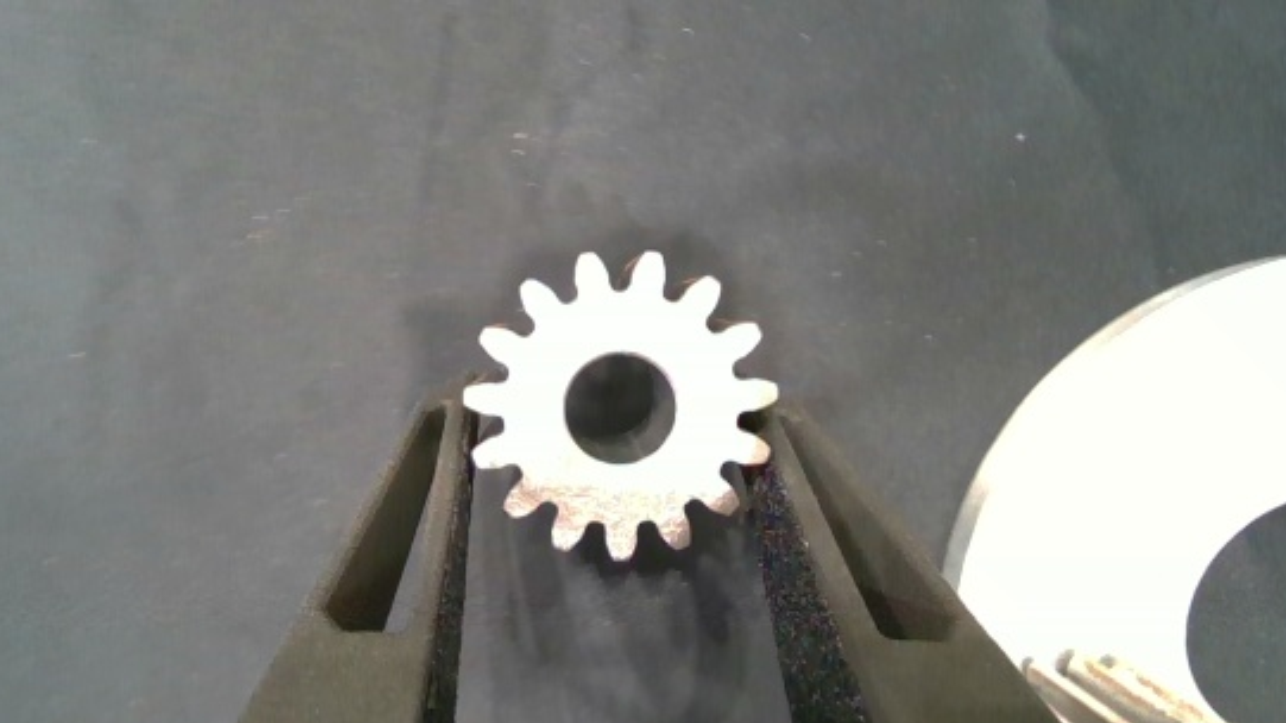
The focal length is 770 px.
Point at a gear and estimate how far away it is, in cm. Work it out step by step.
Pixel: (640, 324)
Edge pixels: (552, 500), (708, 278)
Size in the image = √((708 − 552)² + (500 − 278)²) = 271 px
Actual size ≈ 3.9 cm
Depth = focal length × actual size ÷ size in the image = 770 × 3.9 ÷ 271 = 11.1 cm
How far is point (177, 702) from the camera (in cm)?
15.8
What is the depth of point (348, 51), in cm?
14.1
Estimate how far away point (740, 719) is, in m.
0.16
